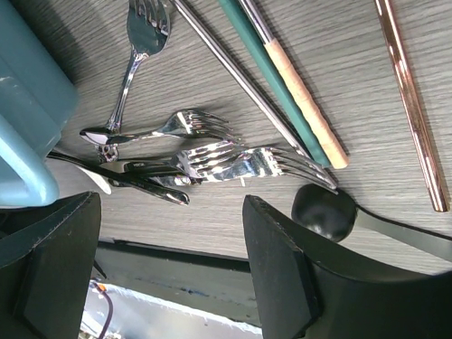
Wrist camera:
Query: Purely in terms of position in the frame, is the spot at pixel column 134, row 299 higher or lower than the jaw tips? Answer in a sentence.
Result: The spot at pixel column 134, row 299 is lower in the frame.
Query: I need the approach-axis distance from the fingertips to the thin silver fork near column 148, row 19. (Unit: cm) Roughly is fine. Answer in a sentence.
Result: Only counting the approach direction, the thin silver fork near column 148, row 19 is forward of the fingertip plane by 10 cm.
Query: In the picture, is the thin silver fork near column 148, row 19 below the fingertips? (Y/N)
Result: N.
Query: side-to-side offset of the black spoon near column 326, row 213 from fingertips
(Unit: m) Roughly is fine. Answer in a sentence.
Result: The lateral move that lines the hand up with the black spoon near column 326, row 213 is 0.09 m right.
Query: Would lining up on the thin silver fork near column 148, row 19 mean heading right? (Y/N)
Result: N
